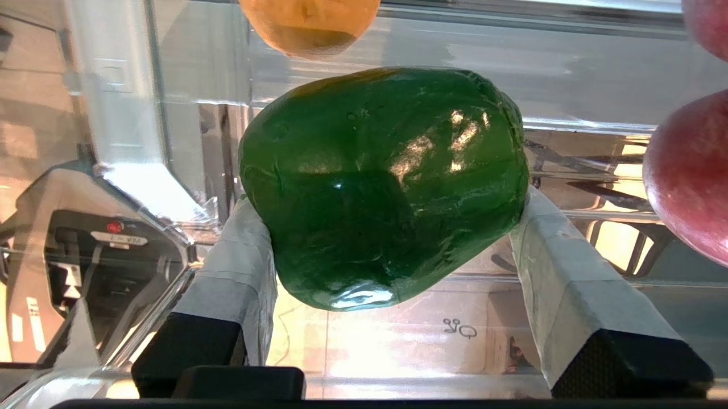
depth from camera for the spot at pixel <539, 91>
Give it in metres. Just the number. 0.226
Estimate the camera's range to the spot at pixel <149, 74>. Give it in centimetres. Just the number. 13.6
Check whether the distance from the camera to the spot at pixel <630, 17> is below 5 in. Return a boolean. false
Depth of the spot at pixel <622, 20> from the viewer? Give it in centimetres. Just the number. 21.1
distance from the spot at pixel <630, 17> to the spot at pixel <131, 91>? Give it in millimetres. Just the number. 261
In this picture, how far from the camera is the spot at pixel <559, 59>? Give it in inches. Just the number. 8.7
